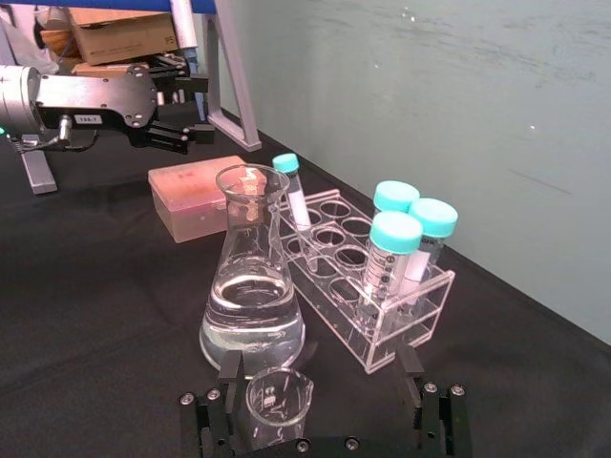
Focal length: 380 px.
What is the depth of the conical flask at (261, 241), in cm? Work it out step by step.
Physical span ≈ 15.2 cm
Opposite edges: (247, 374), (270, 168)
Apparent span = √((270 − 247)² + (374 − 168)²) = 207 px
Distance from the camera = focal length × physical span ÷ apparent span = 380 × 15.2 ÷ 207 = 27.9 cm
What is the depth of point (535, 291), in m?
0.768
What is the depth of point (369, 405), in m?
0.279
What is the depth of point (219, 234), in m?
0.436
